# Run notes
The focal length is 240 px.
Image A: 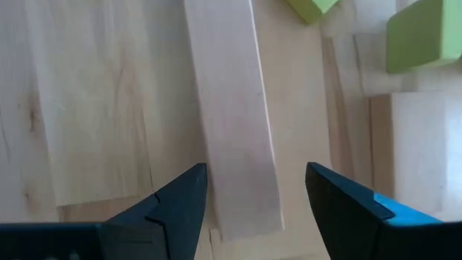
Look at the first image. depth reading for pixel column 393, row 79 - 122 mm
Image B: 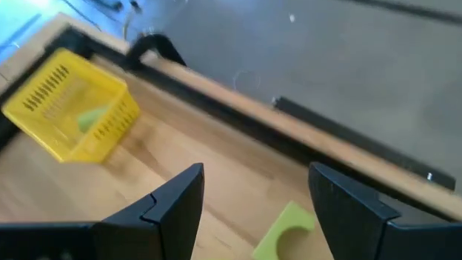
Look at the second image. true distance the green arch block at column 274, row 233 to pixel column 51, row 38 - 506 mm
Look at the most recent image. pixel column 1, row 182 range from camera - 342 mm
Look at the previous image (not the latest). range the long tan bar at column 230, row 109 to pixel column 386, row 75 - 84 mm
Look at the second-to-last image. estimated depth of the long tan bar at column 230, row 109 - 104 mm
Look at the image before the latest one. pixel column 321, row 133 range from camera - 120 mm
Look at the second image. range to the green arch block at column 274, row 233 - 209 mm
